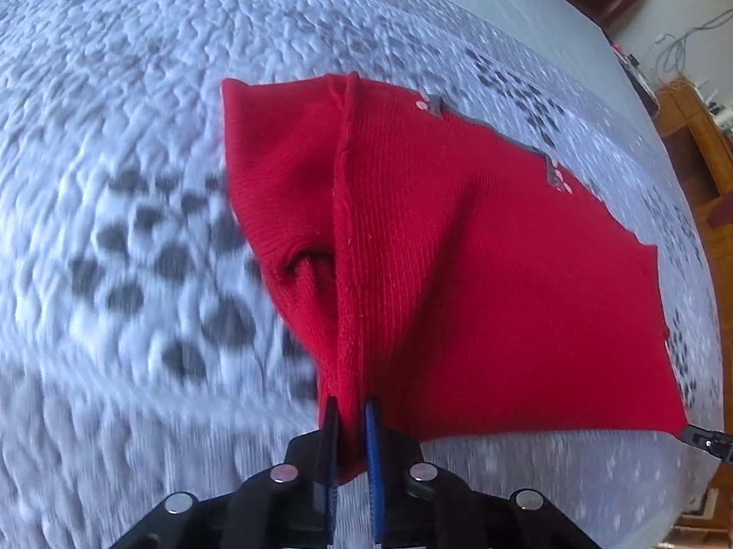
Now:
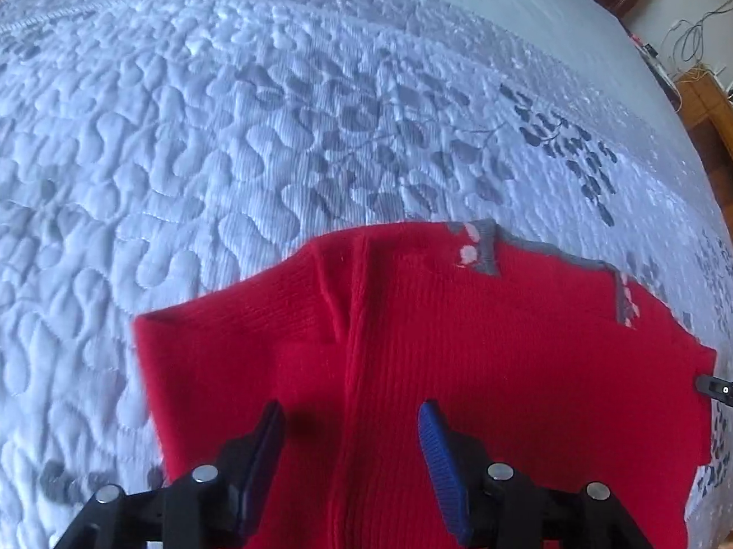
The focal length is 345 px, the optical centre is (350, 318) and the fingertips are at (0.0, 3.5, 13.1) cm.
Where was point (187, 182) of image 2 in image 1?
[254, 57]
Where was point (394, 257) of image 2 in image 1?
[372, 91]
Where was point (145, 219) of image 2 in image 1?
[227, 68]
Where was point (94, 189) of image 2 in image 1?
[190, 52]
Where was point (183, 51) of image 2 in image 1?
out of view
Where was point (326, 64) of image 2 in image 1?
[342, 18]
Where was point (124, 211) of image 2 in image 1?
[211, 64]
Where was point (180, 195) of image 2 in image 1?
[250, 62]
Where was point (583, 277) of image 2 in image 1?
[515, 150]
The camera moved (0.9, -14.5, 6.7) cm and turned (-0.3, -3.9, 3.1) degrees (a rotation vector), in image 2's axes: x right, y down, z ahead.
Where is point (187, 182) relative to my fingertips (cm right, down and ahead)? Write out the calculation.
In image 1: (254, 57)
Lens distortion: too large to triangulate
Depth by eye ≈ 15.9 cm
Right of the camera ≈ -8.7 cm
Down from the camera ≈ -7.3 cm
Offset = (right, down, depth) - fingertips = (-8.7, -7.3, 15.9) - (0.0, 3.5, 13.1) = (-8.7, -10.8, 2.8) cm
Would the fingertips close on that exact spot? no
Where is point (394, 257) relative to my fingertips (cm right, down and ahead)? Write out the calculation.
In image 1: (372, 91)
Lens distortion: too large to triangulate
Depth by eye ≈ 16.8 cm
Right of the camera = (x - centre x) · depth / focal length = (394 - 350) · 16.8 / 345 = 2.1 cm
Down from the camera = (y - centre y) · depth / focal length = (257 - 318) · 16.8 / 345 = -3.0 cm
Offset = (right, down, depth) - fingertips = (2.1, -3.0, 16.8) - (0.0, 3.5, 13.1) = (2.1, -6.5, 3.7) cm
Would the fingertips close on that exact spot? no
